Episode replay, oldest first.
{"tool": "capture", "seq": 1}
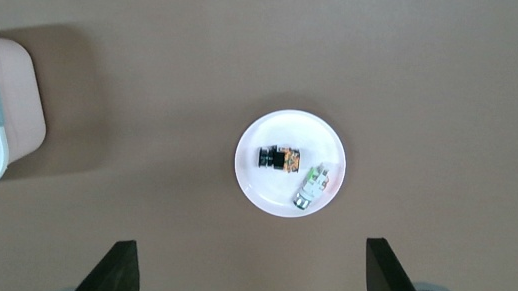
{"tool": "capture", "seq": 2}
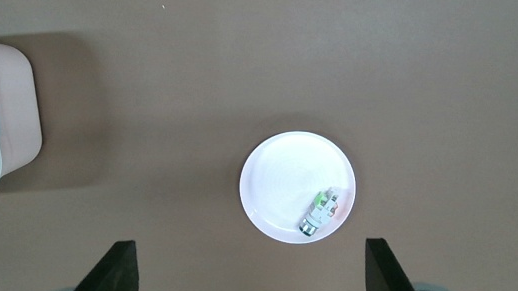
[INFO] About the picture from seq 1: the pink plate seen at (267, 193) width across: 18.5 centimetres
